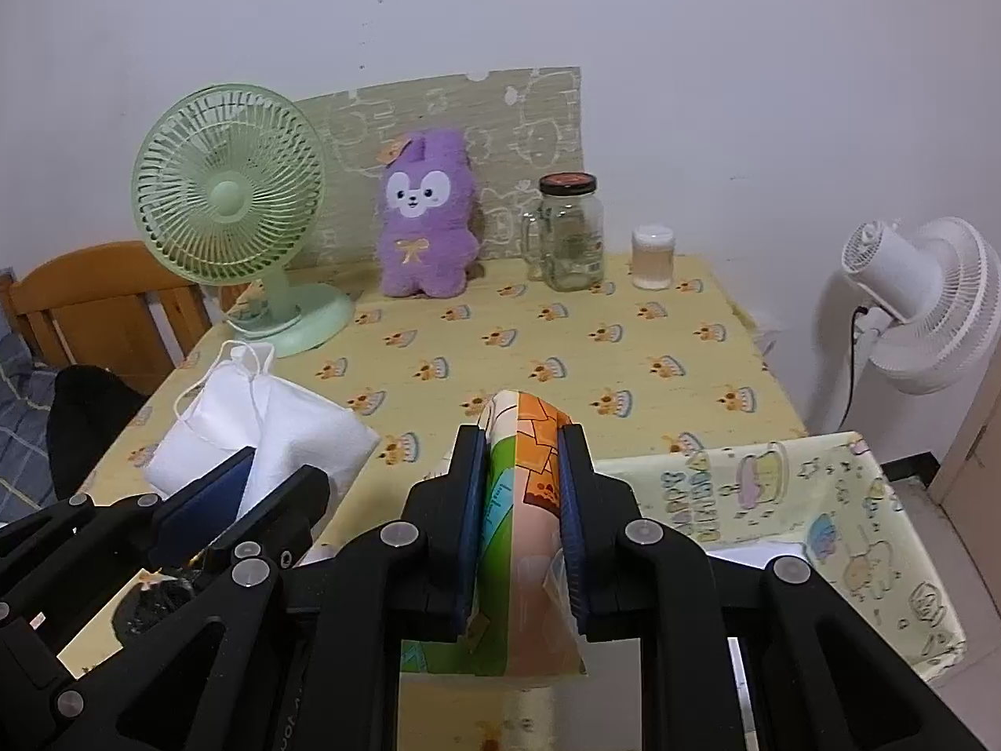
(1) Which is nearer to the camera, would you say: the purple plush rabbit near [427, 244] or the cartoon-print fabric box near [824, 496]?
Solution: the cartoon-print fabric box
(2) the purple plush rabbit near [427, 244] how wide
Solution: ~120 mm
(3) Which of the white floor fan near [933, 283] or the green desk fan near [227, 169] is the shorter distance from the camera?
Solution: the green desk fan
